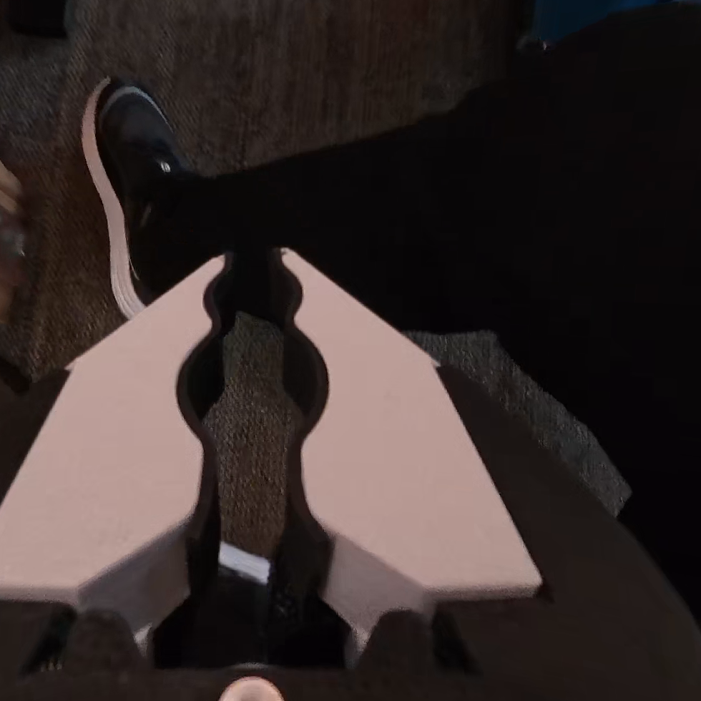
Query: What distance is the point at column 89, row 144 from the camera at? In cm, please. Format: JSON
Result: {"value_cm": 67}
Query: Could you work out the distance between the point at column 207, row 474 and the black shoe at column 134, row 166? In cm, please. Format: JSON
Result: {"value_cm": 62}
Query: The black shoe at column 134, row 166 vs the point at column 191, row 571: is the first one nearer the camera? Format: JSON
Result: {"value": false}
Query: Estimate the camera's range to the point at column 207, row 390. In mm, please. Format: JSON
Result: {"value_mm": 101}
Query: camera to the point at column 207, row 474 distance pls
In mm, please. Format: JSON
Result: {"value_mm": 75}
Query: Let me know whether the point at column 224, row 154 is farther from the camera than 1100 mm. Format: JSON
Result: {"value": false}
